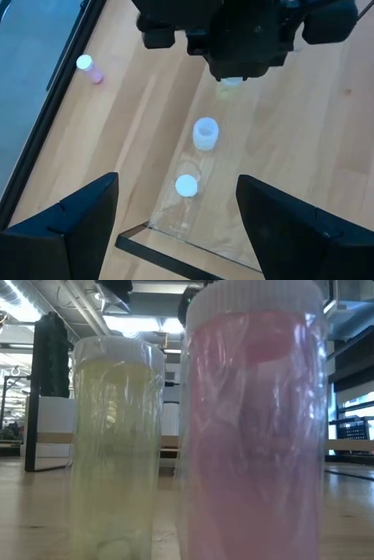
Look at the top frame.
Sideways, where's the pink bottle located at (x=89, y=69) compared to the fingertips? Tell me briefly. 12.4 centimeters to the left.
Tell me whether the jaws would still fall short of the white bottle located at (x=205, y=133) once pushed 16 centimeters along their axis. Reply YES or NO. YES
fingers to the white-capped bottle located at (x=186, y=186) how far
Answer in a sentence. Distance is 20.1 centimeters.
